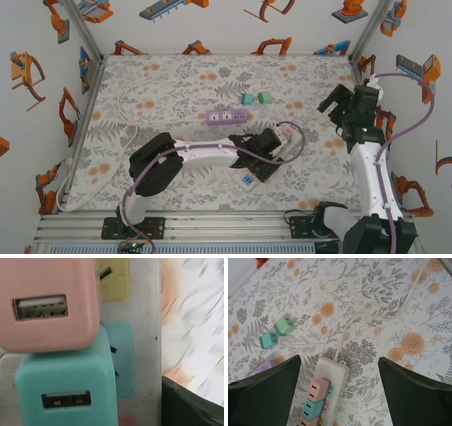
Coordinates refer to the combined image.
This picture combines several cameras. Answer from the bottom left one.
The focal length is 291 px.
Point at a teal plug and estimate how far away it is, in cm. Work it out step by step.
Pixel: (67, 418)
Opposite edges: (23, 419), (116, 402)
Span in pixels = sqrt((116 - 23)^2 + (419 - 402)^2) = 95 px
Real span ≈ 2.9 cm
Depth = focal length * real span / span in pixels = 291 * 2.9 / 95 = 8.9 cm
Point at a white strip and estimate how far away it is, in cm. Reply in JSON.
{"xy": [143, 276], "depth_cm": 10.7}
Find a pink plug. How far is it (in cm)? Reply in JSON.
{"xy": [33, 258], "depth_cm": 7.7}
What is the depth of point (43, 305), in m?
0.082
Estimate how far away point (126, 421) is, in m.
0.125
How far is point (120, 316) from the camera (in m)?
0.111
